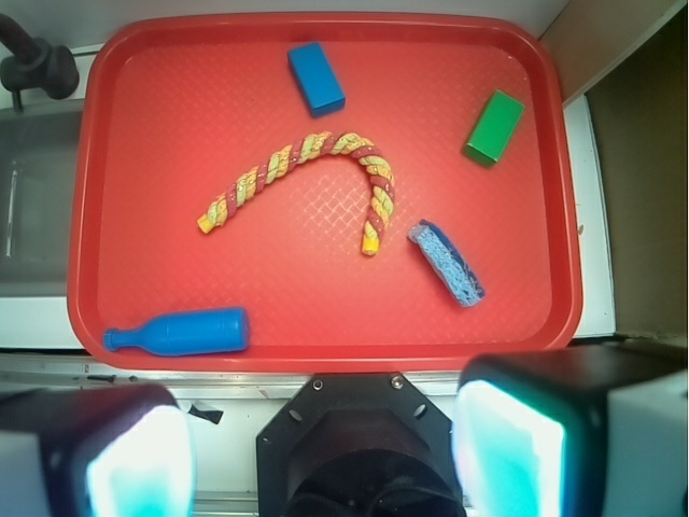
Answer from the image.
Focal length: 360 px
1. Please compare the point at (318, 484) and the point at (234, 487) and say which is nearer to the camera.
the point at (318, 484)
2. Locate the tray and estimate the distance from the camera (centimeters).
(85, 214), 28.8 centimetres
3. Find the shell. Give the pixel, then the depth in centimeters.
not in view
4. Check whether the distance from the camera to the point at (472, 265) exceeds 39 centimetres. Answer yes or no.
no
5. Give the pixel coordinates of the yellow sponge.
not found
